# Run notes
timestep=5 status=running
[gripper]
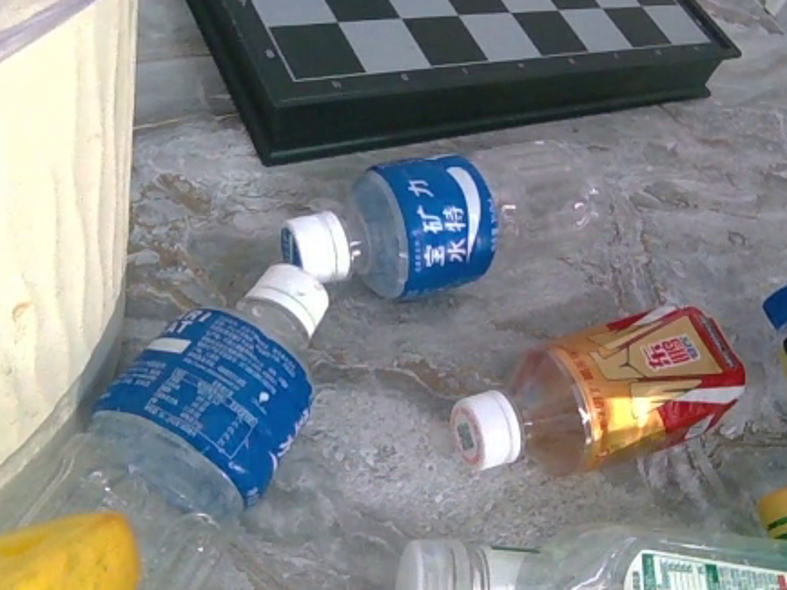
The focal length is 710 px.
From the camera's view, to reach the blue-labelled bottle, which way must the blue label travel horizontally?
Right.
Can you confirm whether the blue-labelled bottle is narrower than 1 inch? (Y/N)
N.
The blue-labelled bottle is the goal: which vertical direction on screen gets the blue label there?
Up.
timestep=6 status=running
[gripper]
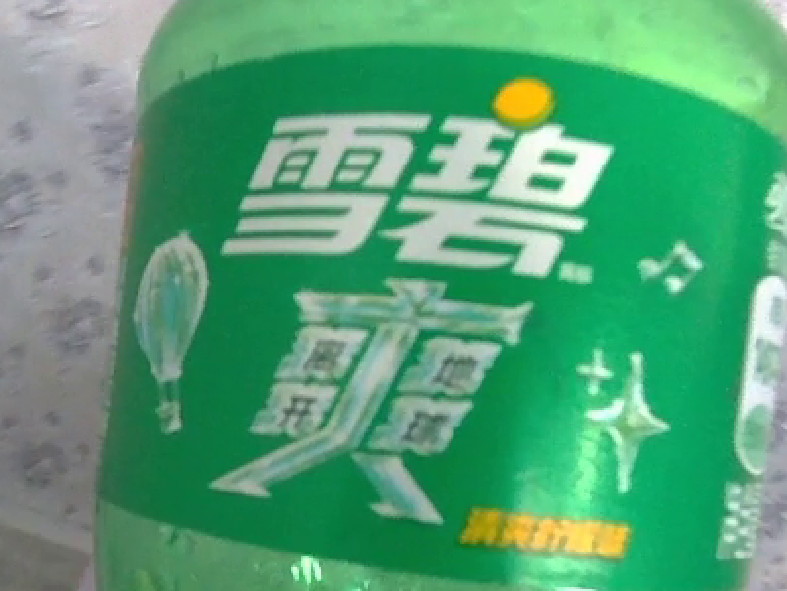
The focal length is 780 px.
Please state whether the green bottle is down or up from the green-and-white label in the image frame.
Up.
